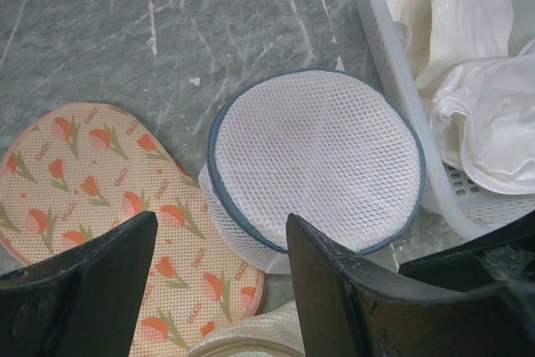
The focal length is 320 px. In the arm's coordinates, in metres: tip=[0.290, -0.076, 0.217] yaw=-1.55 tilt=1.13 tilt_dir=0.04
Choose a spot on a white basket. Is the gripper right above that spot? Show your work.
White basket: pixel (476, 211)
Going straight down, the gripper lands at: (236, 243)
Gap right in the picture ~ 0.253 m
Gap up in the picture ~ 0.032 m
Picture right, in the arm's axes = (cos(yaw), sin(yaw)) = (cos(-1.55), sin(-1.55)) = (0.021, -1.000)
Picture up, in the arm's axes = (-sin(yaw), cos(yaw)) = (1.000, 0.021)
Move = gap right * picture right + gap up * picture up = 0.253 * (0.021, -1.000) + 0.032 * (1.000, 0.021) = (0.037, -0.252) m
Target = tip + move = (0.290, -0.076) + (0.037, -0.252) = (0.327, -0.328) m
Length of the move = sqrt(0.037**2 + (-0.252)**2) = 0.255 m
Lined up (within 0.02 m)? 0.255 >= 0.02, so no
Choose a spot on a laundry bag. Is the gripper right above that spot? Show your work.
Laundry bag: pixel (314, 156)
Going straight down, the gripper lands at: (236, 243)
Gap right in the picture ~ 0.064 m
Gap up in the picture ~ 0.058 m
Picture right, in the arm's axes = (cos(yaw), sin(yaw)) = (cos(-1.55), sin(-1.55)) = (0.021, -1.000)
Picture up, in the arm's axes = (-sin(yaw), cos(yaw)) = (1.000, 0.021)
Move = gap right * picture right + gap up * picture up = 0.064 * (0.021, -1.000) + 0.058 * (1.000, 0.021) = (0.059, -0.063) m
Target = tip + move = (0.290, -0.076) + (0.059, -0.063) = (0.349, -0.139) m
Length of the move = sqrt(0.059**2 + (-0.063)**2) = 0.086 m
Lined up (within 0.02 m)? 0.086 >= 0.02, so no
